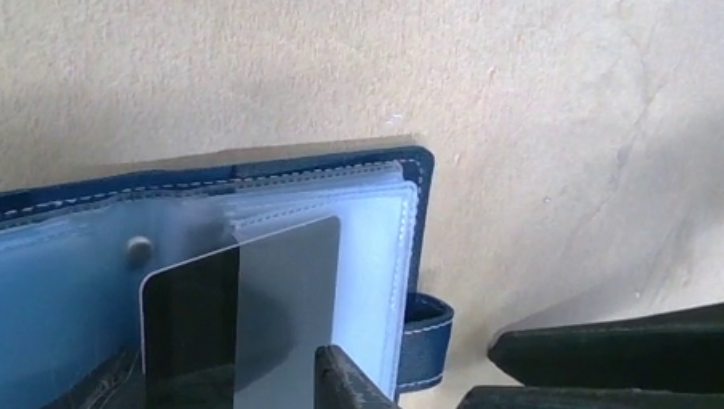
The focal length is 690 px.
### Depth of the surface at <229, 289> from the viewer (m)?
roughly 0.136 metres

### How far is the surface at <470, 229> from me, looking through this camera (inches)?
roughly 8.1 inches

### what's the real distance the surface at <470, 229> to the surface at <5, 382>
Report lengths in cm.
roughly 13.3 centimetres

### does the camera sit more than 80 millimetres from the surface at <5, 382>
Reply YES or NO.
YES

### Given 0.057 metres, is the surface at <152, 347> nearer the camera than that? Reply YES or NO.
NO

